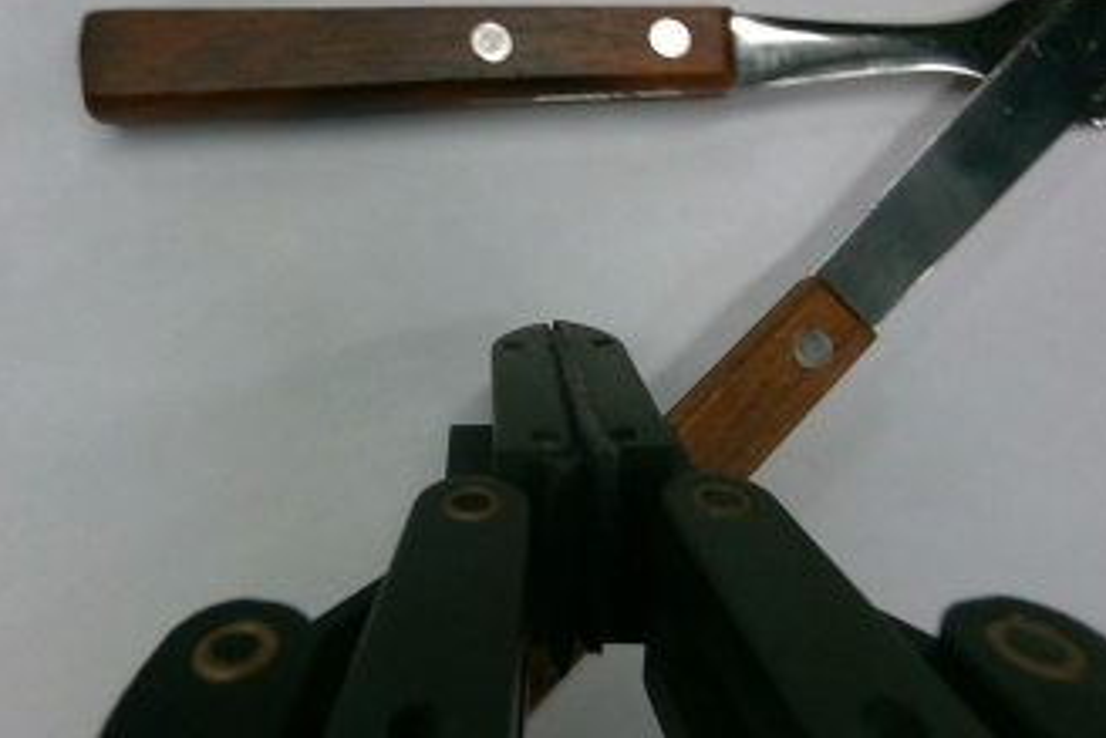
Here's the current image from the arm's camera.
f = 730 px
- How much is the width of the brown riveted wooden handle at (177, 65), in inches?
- Maybe 0.6 inches.
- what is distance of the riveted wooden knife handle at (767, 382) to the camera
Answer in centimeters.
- 9.6 centimeters, roughly.
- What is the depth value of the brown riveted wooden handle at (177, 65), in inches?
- The depth is 4.3 inches.
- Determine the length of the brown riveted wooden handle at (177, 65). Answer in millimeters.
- 97 millimeters, roughly.
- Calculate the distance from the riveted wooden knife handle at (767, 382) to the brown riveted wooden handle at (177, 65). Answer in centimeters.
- 9.6 centimeters
